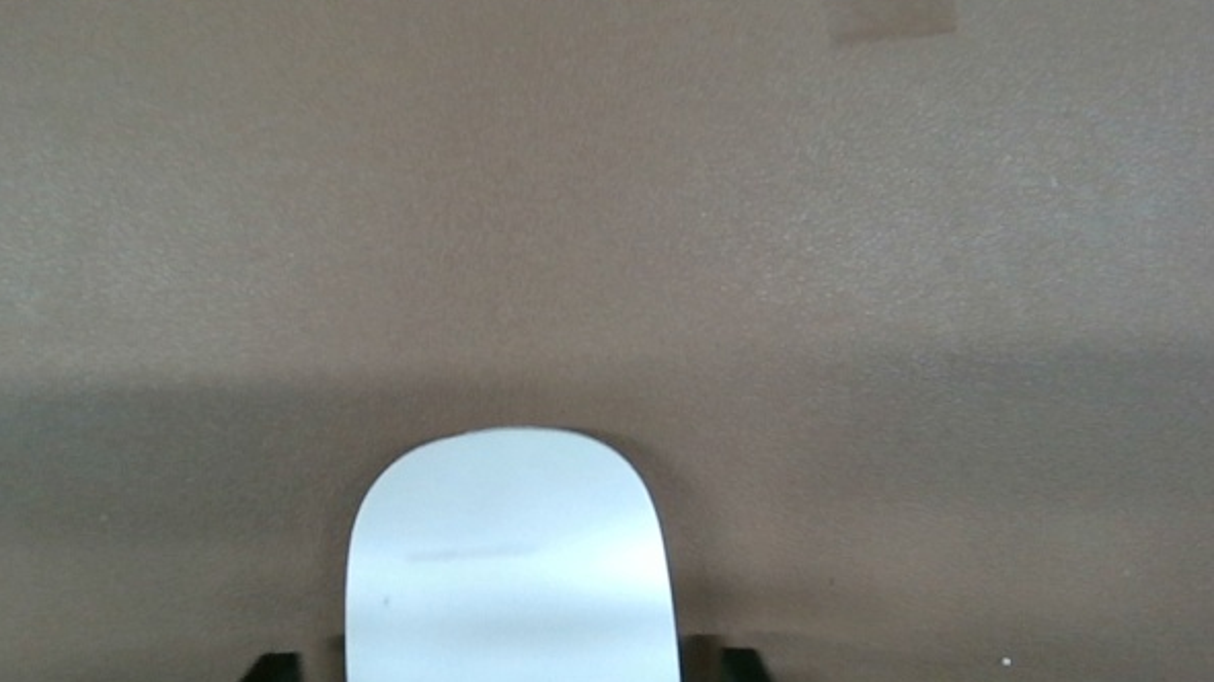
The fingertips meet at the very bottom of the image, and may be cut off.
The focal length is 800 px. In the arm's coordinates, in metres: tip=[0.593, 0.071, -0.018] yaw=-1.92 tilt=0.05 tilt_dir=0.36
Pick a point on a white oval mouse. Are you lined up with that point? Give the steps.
White oval mouse: at (512, 590)
Spot straight below the gripper: (513, 673)
Gap right in the picture ≈ 0.003 m
Gap up in the picture ≈ 0.024 m
Picture right, in the arm's axes = (cos(yaw), sin(yaw)) = (cos(-1.92), sin(-1.92)) = (-0.342, -0.940)
Picture up, in the arm's axes = (-sin(yaw), cos(yaw)) = (0.940, -0.342)
Move = gap right × picture right + gap up × picture up = 0.003 × (-0.342, -0.940) + 0.024 × (0.940, -0.342) = (0.022, -0.011) m
Goal = tip + move = (0.593, 0.071) + (0.022, -0.011) = (0.615, 0.060) m
Length of the move = √(0.022² + (-0.011)²) = 0.025 m
Lined up (within 0.02 m)? 0.025 ≥ 0.02, so no
